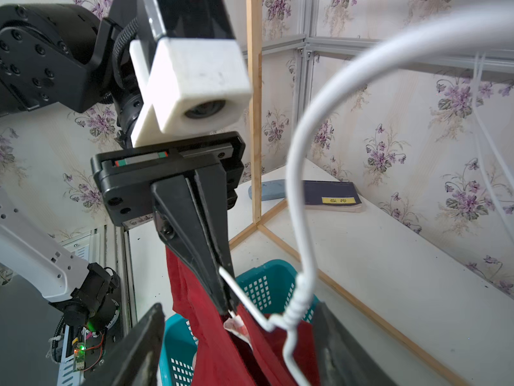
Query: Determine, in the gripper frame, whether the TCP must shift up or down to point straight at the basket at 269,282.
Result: down
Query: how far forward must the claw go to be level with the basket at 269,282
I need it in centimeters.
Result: 24.9 centimeters
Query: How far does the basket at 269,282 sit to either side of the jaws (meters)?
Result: 0.064 meters right
